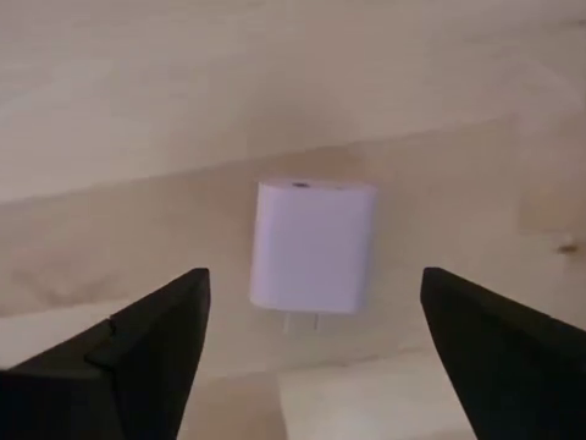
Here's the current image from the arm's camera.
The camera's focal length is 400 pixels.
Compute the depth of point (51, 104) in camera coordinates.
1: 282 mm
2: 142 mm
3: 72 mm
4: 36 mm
2
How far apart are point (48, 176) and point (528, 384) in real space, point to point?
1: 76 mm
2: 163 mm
2
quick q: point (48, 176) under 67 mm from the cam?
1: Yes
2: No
2
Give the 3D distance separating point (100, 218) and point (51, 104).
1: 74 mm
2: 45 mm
2
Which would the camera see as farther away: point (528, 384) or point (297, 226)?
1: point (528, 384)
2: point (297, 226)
2
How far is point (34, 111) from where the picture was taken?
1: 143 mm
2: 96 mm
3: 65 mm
1
